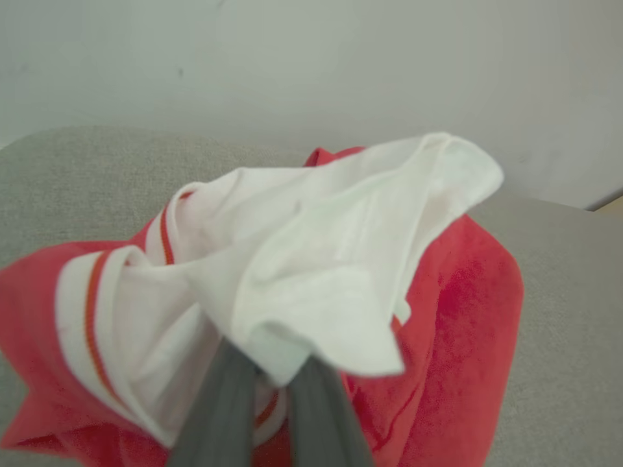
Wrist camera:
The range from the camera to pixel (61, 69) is 346 mm.
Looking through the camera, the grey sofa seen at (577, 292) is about 263 mm away.
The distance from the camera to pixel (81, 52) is 337 mm.
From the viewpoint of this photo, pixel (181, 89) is 398 mm away.
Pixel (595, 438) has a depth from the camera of 183 mm.
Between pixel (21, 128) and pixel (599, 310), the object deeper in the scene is pixel (21, 128).
